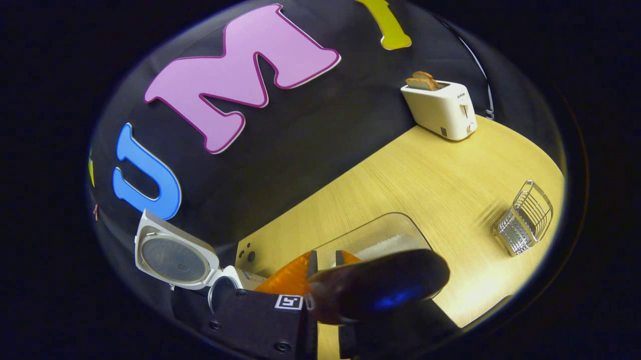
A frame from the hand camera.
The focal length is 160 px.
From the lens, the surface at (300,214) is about 539 mm away.
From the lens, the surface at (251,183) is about 411 mm away.
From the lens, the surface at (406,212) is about 316 mm away.
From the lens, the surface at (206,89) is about 189 mm away.
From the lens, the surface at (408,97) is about 369 mm away.
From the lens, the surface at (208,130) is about 252 mm away.
